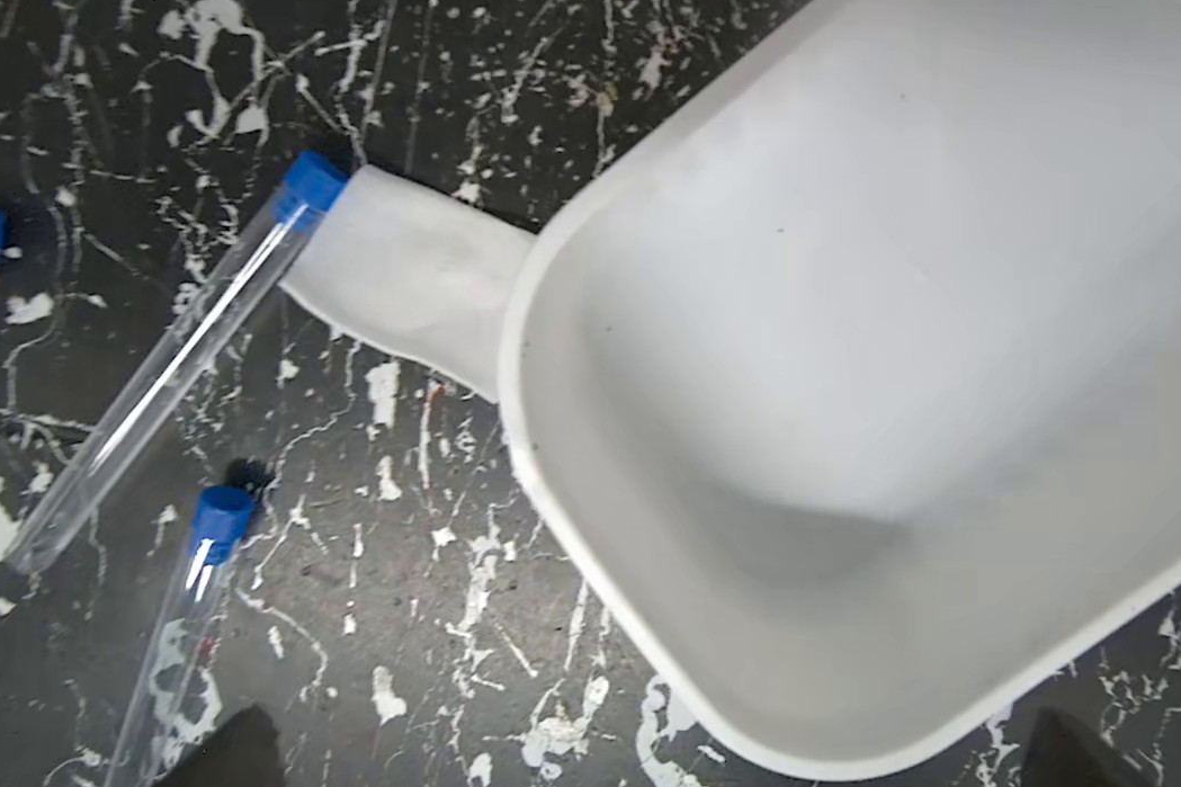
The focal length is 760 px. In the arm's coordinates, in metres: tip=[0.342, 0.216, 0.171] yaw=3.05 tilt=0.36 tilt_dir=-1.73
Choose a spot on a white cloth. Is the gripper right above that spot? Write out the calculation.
White cloth: at (408, 267)
Going straight down, the gripper lands at: (651, 425)
Error right in the image ~ -0.075 m
Error up in the image ~ 0.049 m
Image right, in the arm's axes = (cos(yaw), sin(yaw)) = (cos(3.05), sin(3.05)) = (-0.996, 0.091)
Image up, in the arm's axes = (-sin(yaw), cos(yaw)) = (-0.091, -0.996)
Move = error right * image right + error up * image up = -0.075 * (-0.996, 0.091) + 0.049 * (-0.091, -0.996) = (0.070, -0.056) m
Target = tip + move = (0.342, 0.216) + (0.070, -0.056) = (0.412, 0.160) m
Distance to move = sqrt(0.070**2 + (-0.056)**2) = 0.090 m
Lined up (within 0.02 m)? 0.090 >= 0.02, so no
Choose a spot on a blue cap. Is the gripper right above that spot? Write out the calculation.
Blue cap: at (227, 507)
Going straight down, the gripper lands at: (651, 425)
Error right in the image ~ -0.134 m
Error up in the image ~ -0.021 m
Image right, in the arm's axes = (cos(yaw), sin(yaw)) = (cos(3.05), sin(3.05)) = (-0.996, 0.091)
Image up, in the arm's axes = (-sin(yaw), cos(yaw)) = (-0.091, -0.996)
Move = error right * image right + error up * image up = -0.134 * (-0.996, 0.091) + (-0.021) * (-0.091, -0.996) = (0.135, 0.009) m
Target = tip + move = (0.342, 0.216) + (0.135, 0.009) = (0.477, 0.225) m
Distance to move = sqrt(0.135**2 + 0.009**2) = 0.135 m
Lined up (within 0.02 m)? 0.135 >= 0.02, so no
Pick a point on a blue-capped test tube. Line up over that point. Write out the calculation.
Blue-capped test tube: at (167, 708)
Going straight down, the gripper lands at: (651, 425)
Error right in the image ~ -0.166 m
Error up in the image ~ -0.093 m
Image right, in the arm's axes = (cos(yaw), sin(yaw)) = (cos(3.05), sin(3.05)) = (-0.996, 0.091)
Image up, in the arm's axes = (-sin(yaw), cos(yaw)) = (-0.091, -0.996)
Move = error right * image right + error up * image up = -0.166 * (-0.996, 0.091) + (-0.093) * (-0.091, -0.996) = (0.174, 0.078) m
Target = tip + move = (0.342, 0.216) + (0.174, 0.078) = (0.516, 0.294) m
Distance to move = sqrt(0.174**2 + 0.078**2) = 0.191 m
Lined up before the move (within 0.02 m)? 0.191 >= 0.02, so no
